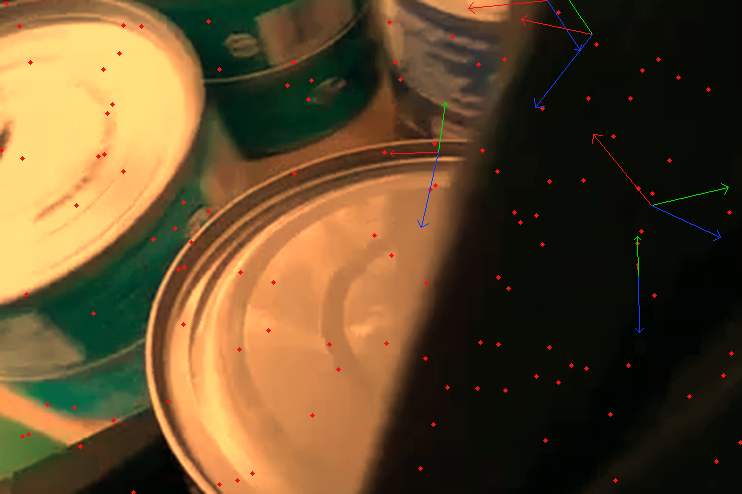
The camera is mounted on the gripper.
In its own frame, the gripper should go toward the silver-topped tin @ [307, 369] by 2.2 cm to the left and 1.8 cm up.
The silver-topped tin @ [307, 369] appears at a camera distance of 8.5 cm.
